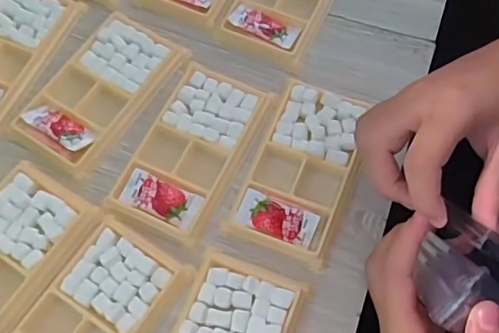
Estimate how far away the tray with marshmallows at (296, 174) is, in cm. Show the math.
Opposite edges: (337, 94), (273, 249)
Actual size: about 12.5 cm
Apparent size = sqrt((337 - 273)^2 + (249 - 94)^2) = 168 px
Focal length: about 550 px
Depth = focal length * actual size / apparent size = 550 * 12.5 / 168 = 40.9 cm
